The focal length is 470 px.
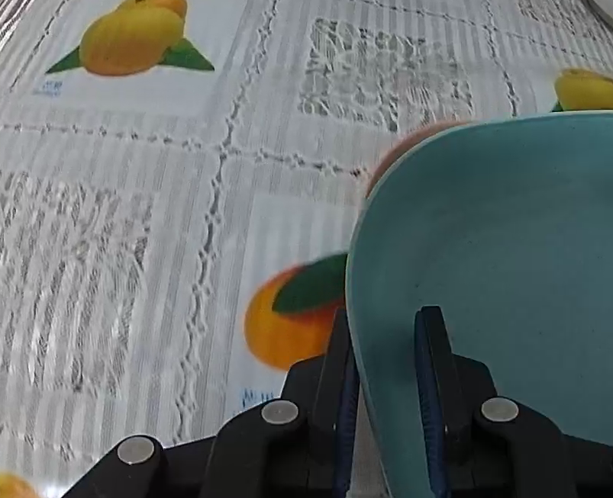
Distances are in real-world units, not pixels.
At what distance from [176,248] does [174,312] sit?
24mm

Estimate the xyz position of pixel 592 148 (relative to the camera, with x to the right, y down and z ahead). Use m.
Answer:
(0.100, -0.034, 0.141)

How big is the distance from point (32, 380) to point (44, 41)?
17.0 cm

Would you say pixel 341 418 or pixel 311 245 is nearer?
pixel 341 418

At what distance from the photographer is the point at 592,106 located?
20.5cm

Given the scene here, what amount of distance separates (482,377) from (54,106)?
205mm

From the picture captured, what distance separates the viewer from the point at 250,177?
7.23 inches

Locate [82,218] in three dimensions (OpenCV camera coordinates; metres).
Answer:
(-0.089, -0.010, 0.172)

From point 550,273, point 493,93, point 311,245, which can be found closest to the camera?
point 550,273

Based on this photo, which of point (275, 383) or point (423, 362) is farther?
point (275, 383)

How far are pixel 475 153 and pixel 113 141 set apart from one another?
5.69 inches

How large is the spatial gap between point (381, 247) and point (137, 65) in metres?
0.151

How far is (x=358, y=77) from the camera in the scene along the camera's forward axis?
20.9 cm

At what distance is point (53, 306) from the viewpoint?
0.158m

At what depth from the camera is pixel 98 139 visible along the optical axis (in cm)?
18.5

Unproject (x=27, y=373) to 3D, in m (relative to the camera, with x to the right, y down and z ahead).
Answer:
(-0.104, 0.047, 0.147)

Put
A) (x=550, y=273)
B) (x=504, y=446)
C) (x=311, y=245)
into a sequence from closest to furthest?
1. (x=504, y=446)
2. (x=550, y=273)
3. (x=311, y=245)

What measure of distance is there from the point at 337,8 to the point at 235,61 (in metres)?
0.068

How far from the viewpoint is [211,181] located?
18.2 centimetres

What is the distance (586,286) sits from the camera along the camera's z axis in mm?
139

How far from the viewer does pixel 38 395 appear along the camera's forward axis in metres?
0.145

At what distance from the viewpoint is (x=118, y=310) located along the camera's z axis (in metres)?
0.160

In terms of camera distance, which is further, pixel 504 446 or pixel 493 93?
pixel 493 93
